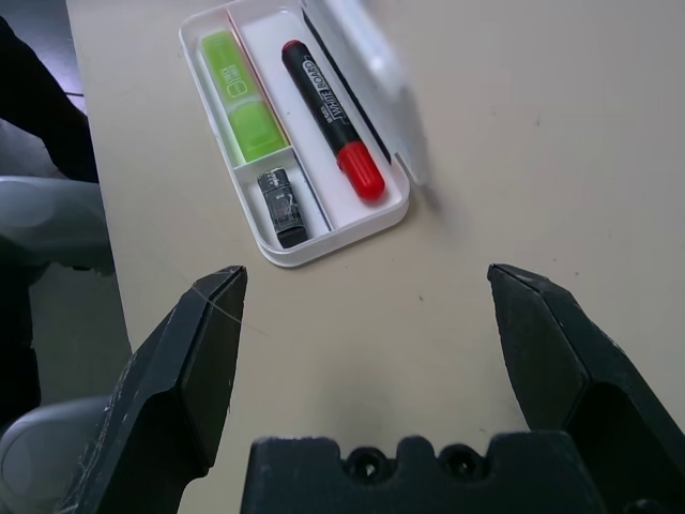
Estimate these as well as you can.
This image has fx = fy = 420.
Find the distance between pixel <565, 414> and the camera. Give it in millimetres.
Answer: 82 millimetres
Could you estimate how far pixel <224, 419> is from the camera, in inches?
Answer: 3.8 inches
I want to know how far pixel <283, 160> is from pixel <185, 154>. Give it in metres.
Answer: 0.064 metres
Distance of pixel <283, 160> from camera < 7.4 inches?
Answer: no
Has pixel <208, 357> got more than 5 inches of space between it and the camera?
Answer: no
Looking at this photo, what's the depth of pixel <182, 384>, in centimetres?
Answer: 7.6 centimetres
